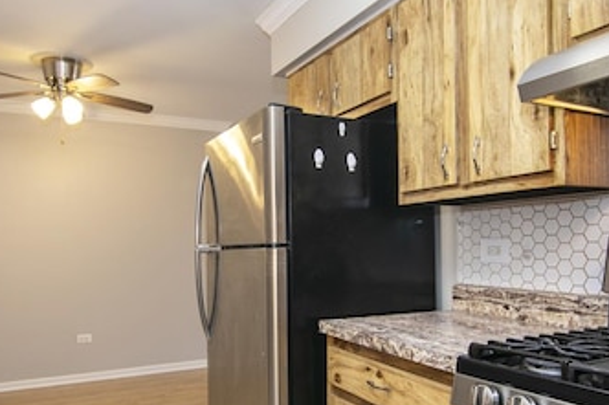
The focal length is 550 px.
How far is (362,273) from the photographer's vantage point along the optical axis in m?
2.15

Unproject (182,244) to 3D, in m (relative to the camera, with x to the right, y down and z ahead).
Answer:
(-1.21, 0.43, 5.37)

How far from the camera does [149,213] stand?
5.27m

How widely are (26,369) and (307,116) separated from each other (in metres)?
3.92

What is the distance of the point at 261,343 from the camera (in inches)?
80.2

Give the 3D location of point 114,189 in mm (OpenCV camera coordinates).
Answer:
(-1779, -103, 5122)

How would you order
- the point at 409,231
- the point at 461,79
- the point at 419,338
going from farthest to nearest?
1. the point at 409,231
2. the point at 461,79
3. the point at 419,338

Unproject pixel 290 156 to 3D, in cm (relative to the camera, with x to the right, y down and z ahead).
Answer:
(-5, -16, 204)

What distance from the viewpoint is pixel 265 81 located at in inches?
174

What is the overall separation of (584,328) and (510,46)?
87 centimetres

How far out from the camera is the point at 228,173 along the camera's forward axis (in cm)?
236

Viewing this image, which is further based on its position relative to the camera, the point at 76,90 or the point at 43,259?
the point at 43,259

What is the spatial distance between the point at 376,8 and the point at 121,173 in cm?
350

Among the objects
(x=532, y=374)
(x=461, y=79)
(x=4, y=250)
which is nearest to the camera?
(x=532, y=374)

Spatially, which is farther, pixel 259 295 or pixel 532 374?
pixel 259 295

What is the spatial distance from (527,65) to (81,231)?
4314 mm

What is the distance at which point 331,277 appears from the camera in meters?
2.08

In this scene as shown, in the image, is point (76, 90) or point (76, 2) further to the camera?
point (76, 90)

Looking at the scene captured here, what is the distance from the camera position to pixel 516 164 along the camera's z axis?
163 centimetres

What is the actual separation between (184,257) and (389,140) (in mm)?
3534

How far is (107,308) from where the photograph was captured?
16.4 ft

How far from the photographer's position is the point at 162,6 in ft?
9.94

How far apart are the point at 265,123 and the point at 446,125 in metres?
0.65
